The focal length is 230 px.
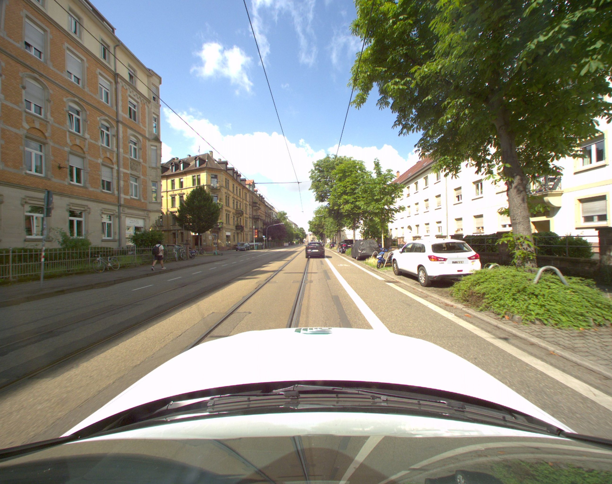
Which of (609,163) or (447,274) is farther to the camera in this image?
(609,163)

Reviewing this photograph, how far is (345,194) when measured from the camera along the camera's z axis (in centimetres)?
2508

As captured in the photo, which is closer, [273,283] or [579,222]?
[273,283]

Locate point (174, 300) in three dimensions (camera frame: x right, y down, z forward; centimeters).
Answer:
(-375, 163, 634)

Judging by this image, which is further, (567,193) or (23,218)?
(23,218)

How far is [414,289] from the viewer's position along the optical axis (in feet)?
25.2

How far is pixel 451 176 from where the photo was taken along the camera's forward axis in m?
8.21

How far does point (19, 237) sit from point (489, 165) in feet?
75.8

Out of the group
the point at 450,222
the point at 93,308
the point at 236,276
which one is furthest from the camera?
the point at 450,222

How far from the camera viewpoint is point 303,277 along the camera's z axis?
994cm

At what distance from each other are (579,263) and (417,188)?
26.8 metres

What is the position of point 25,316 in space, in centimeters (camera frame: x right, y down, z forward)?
(-657, 171, 528)

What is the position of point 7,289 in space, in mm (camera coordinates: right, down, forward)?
(-10433, 1650, 7898)

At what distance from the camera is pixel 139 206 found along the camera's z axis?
903 inches

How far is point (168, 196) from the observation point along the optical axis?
46704 mm

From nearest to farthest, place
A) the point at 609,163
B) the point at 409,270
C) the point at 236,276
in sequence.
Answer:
the point at 409,270 → the point at 236,276 → the point at 609,163

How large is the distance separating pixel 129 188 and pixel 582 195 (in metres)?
33.3

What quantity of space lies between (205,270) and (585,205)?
21.3m

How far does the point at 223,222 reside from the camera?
43.4 meters

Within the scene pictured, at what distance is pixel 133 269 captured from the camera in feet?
44.3

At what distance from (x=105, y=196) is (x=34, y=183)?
4904mm

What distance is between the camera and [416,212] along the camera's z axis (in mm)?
32326

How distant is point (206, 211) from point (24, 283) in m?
20.3
